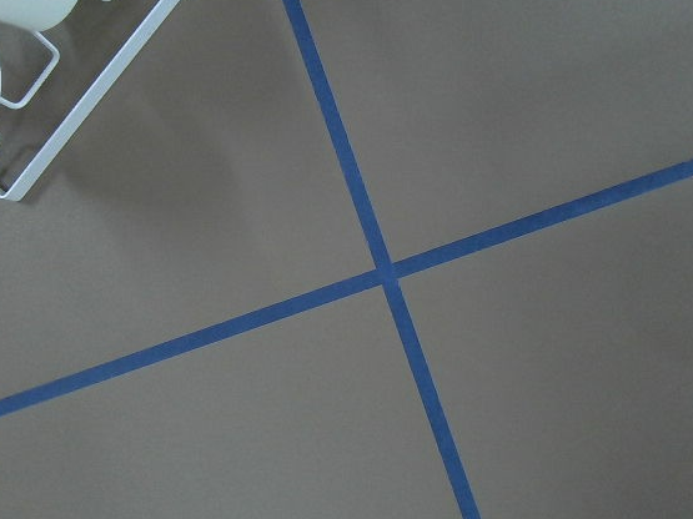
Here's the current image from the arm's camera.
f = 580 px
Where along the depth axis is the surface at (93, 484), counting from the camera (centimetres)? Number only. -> 36.2
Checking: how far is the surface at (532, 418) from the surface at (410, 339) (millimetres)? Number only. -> 85
